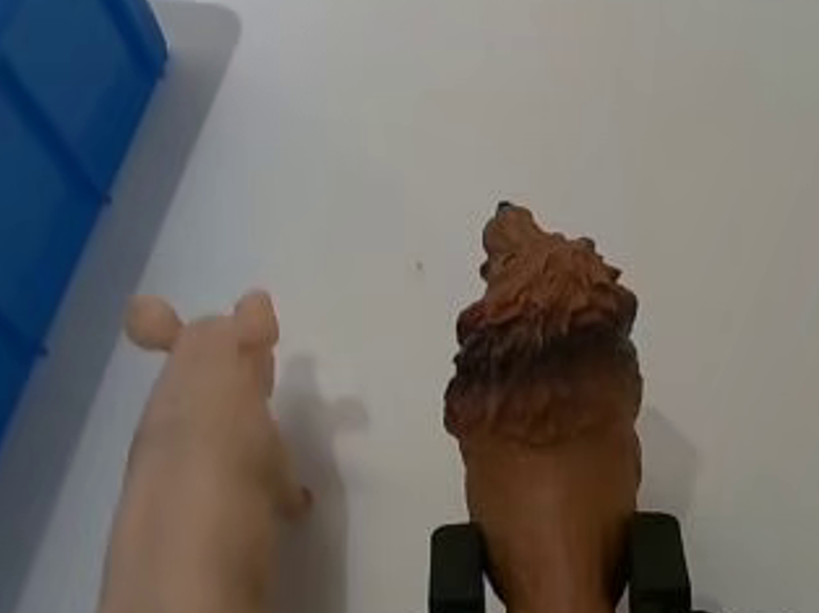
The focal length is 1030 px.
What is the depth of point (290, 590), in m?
0.21
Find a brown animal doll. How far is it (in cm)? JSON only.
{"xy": [543, 392], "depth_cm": 15.7}
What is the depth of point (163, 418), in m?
0.18
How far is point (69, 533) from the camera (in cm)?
22.5
